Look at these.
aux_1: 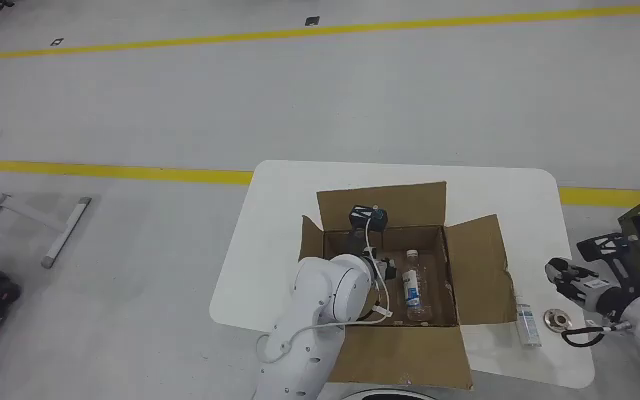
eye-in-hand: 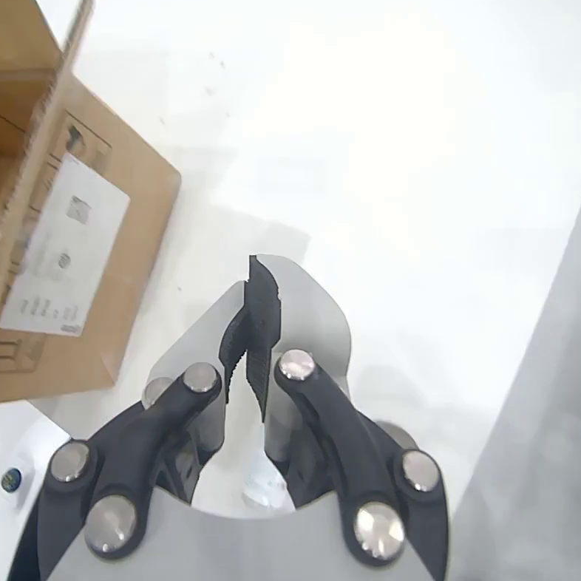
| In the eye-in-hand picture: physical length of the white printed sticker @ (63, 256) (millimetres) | 128 |
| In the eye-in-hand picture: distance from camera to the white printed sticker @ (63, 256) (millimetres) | 263 |
